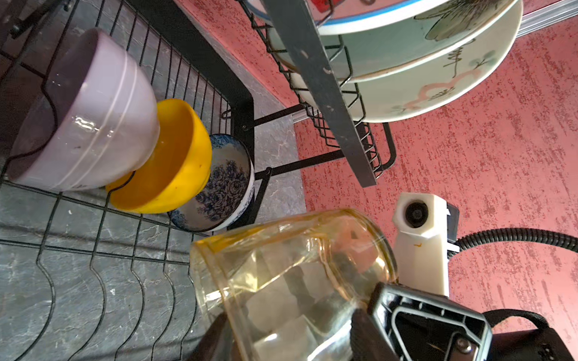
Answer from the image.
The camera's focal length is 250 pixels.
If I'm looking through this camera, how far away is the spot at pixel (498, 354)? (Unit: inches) approx. 7.4 in
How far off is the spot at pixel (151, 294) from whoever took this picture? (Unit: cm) approx. 27.7 cm
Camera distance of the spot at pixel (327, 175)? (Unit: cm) approx. 84.1 cm
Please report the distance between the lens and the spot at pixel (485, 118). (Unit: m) approx. 0.675 m
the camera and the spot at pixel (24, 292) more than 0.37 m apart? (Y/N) N
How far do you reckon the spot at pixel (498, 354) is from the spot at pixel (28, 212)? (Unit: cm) approx. 37.6 cm
